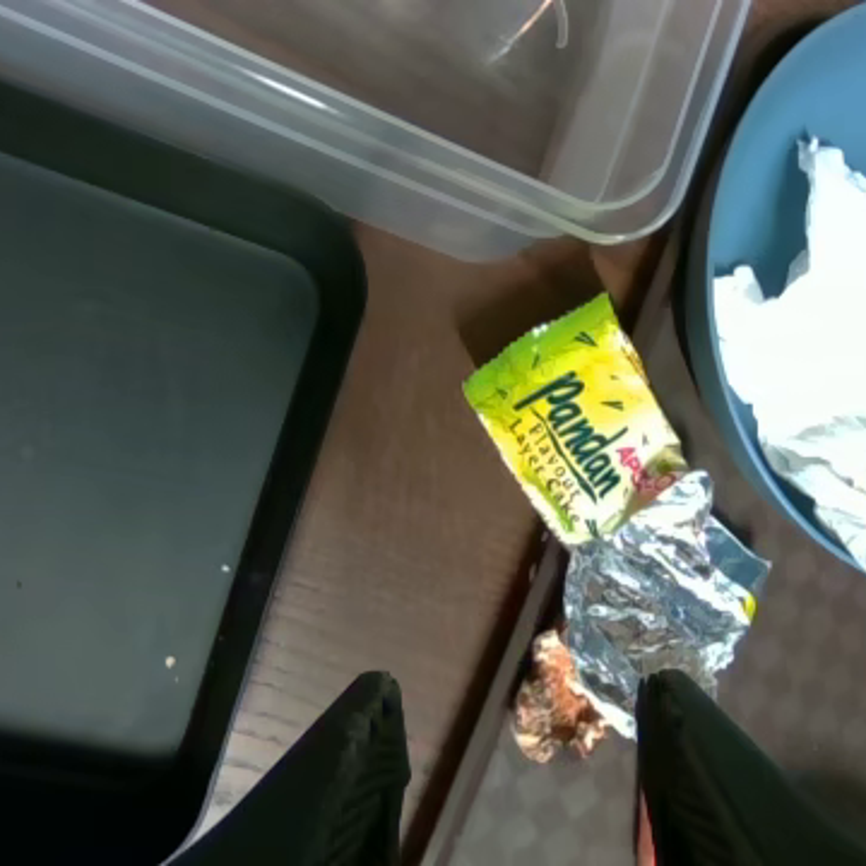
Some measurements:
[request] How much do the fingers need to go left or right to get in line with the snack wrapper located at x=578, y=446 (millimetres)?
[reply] 18 mm right.
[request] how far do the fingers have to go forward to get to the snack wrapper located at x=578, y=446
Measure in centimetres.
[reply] 15.0 cm.
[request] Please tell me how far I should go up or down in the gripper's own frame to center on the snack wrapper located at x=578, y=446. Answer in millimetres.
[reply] 40 mm down.
